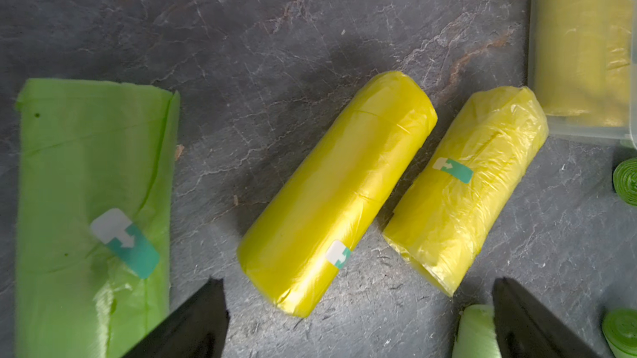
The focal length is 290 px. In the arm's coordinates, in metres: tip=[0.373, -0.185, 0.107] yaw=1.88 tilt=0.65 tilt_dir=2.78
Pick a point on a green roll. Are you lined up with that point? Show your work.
Green roll: at (89, 198)
Going straight down, the gripper lands at: (315, 253)
Gap right in the image ≈ -0.085 m
Gap up in the image ≈ 0.029 m
Image right, in the arm's axes = (cos(yaw), sin(yaw)) = (cos(1.88), sin(1.88)) = (-0.304, 0.953)
Image up, in the arm's axes = (-sin(yaw), cos(yaw)) = (-0.953, -0.304)
Move = gap right × image right + gap up × image up = -0.085 × (-0.304, 0.953) + 0.029 × (-0.953, -0.304) = (-0.002, -0.090) m
Target = tip + move = (0.373, -0.185) + (-0.002, -0.090) = (0.371, -0.275) m
Length of the move = √((-0.002)² + (-0.090)²) = 0.090 m
Lined up (within 0.02 m)? 0.090 ≥ 0.02, so no
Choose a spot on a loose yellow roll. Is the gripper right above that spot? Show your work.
Loose yellow roll: at (332, 194)
Going straight down, the gripper lands at: (315, 253)
Gap right in the image ≈ 0.011 m
Gap up in the image ≈ 0.024 m
Image right, in the arm's axes = (cos(yaw), sin(yaw)) = (cos(1.88), sin(1.88)) = (-0.304, 0.953)
Image up, in the arm's axes = (-sin(yaw), cos(yaw)) = (-0.953, -0.304)
Move = gap right × image right + gap up × image up = 0.011 × (-0.304, 0.953) + 0.024 × (-0.953, -0.304) = (-0.026, 0.003) m
Target = tip + move = (0.373, -0.185) + (-0.026, 0.003) = (0.347, -0.182) m
Length of the move = √((-0.026)² + 0.003²) = 0.026 m
Lined up (within 0.02 m)? 0.026 ≥ 0.02, so no
